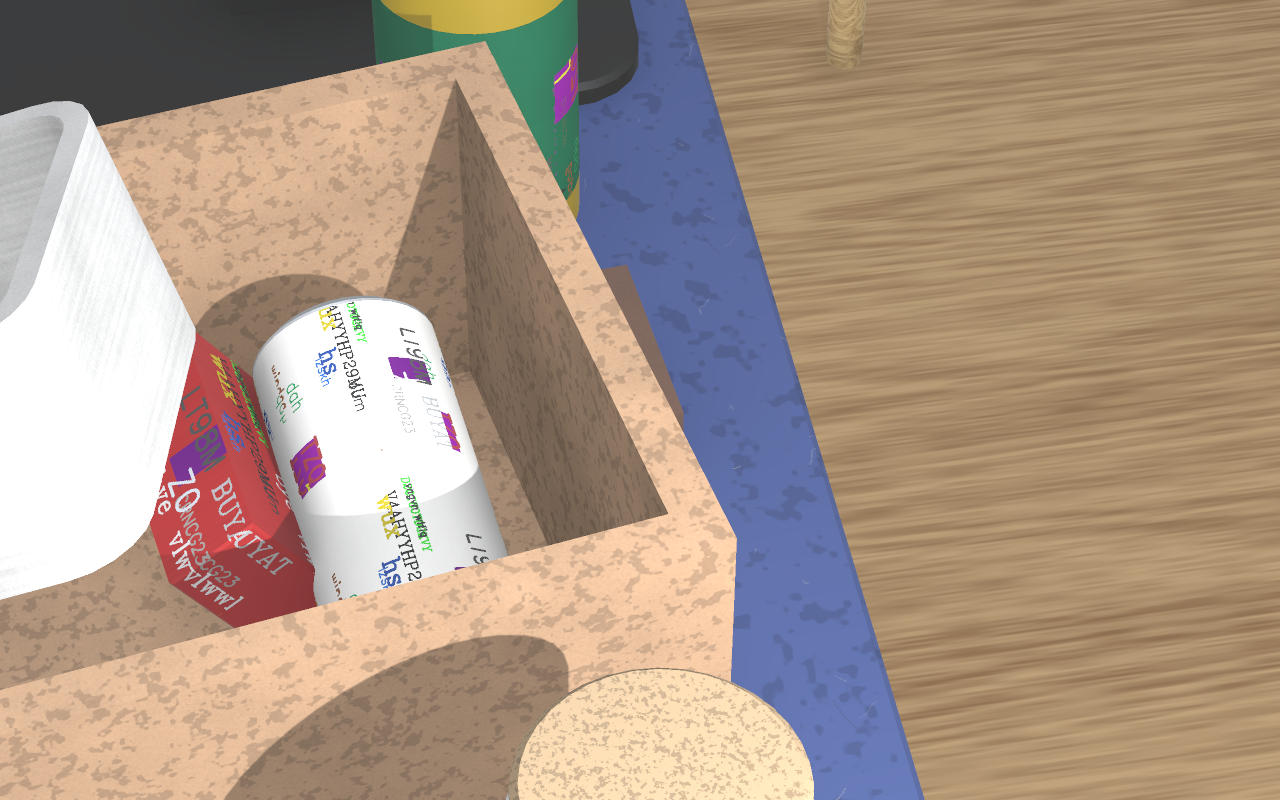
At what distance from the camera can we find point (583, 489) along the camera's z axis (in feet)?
2.698

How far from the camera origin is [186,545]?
0.798 meters

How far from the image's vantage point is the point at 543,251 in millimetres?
802

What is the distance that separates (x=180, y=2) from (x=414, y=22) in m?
0.173

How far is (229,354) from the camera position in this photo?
2.939 feet

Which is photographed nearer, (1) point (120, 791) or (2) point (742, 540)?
(1) point (120, 791)

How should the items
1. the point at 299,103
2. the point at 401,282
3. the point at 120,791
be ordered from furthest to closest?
the point at 401,282
the point at 299,103
the point at 120,791

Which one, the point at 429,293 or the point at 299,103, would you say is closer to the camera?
the point at 299,103

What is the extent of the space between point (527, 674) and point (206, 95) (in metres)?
0.343

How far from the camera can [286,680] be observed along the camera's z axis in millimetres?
711

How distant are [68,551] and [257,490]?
0.108 m

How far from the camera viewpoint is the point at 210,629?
0.863 metres

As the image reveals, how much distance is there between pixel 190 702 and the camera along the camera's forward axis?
70.5cm

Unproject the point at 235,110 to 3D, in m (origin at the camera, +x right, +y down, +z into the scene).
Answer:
(-0.112, -0.080, 0.842)

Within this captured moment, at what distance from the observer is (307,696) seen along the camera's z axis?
71.8 centimetres

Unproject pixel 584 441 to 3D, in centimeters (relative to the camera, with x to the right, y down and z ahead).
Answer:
(-1.5, 1.1, 80.7)

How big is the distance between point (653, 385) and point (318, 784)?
0.427 feet

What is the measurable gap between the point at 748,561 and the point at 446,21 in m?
0.183

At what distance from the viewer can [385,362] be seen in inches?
32.59

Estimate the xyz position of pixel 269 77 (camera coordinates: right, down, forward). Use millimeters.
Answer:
(-125, -109, 1022)

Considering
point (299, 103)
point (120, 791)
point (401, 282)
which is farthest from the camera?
point (401, 282)

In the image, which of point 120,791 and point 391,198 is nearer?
point 120,791

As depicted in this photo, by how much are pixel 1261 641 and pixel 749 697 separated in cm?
134.4
